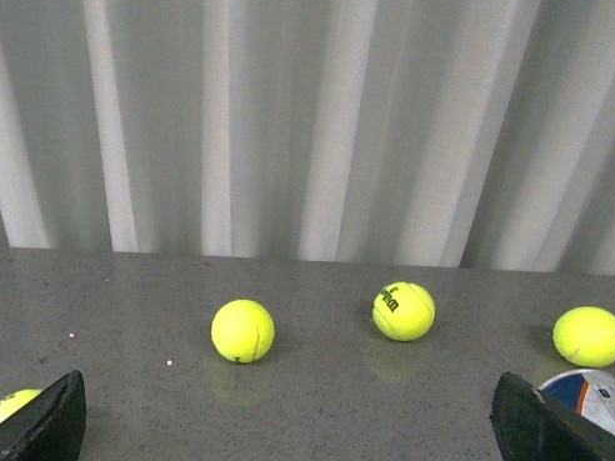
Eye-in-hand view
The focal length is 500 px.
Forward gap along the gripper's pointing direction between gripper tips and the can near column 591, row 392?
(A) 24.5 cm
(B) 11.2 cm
A
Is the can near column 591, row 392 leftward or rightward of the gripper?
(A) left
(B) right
B
